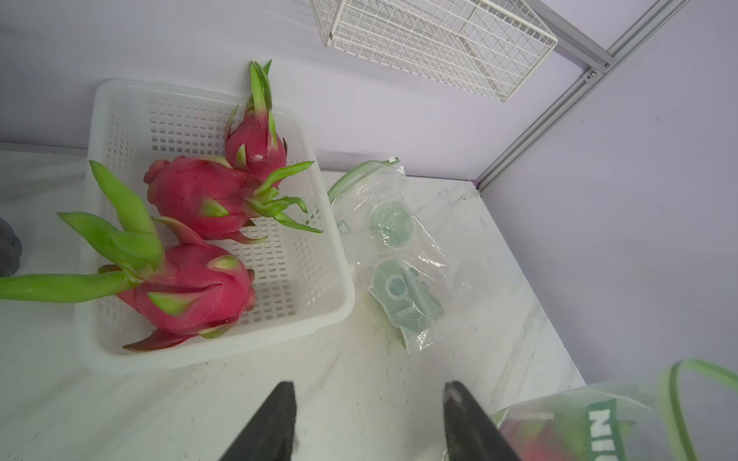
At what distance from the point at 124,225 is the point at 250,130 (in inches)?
9.41

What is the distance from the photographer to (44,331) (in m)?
0.316

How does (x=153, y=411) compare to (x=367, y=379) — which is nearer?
(x=153, y=411)

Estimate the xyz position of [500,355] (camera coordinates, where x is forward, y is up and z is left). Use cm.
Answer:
(59.5, -23.4, -26.4)

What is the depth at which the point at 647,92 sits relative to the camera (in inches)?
23.99

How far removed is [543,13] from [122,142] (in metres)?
0.657

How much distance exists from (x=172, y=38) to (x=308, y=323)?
1.201 feet

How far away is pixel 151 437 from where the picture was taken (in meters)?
0.313

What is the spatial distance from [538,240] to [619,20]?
0.473 m

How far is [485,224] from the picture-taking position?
0.814 meters

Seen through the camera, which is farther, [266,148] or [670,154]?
[670,154]

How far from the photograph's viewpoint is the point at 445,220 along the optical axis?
29.03 inches

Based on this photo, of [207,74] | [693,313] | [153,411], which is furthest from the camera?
[693,313]

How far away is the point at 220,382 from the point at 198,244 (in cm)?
16.0

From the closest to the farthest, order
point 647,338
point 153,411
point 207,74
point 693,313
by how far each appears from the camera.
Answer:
point 153,411 < point 207,74 < point 693,313 < point 647,338

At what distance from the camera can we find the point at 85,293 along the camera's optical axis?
24.0 centimetres

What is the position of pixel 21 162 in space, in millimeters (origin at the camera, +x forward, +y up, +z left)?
(386, 80, 440)

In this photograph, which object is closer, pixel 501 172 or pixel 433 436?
pixel 433 436

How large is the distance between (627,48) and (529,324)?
0.591 metres

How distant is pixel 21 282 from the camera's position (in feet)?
0.690

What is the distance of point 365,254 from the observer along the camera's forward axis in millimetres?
566

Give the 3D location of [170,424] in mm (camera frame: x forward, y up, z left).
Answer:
(324, -194, 211)

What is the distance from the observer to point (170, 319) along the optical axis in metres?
0.292
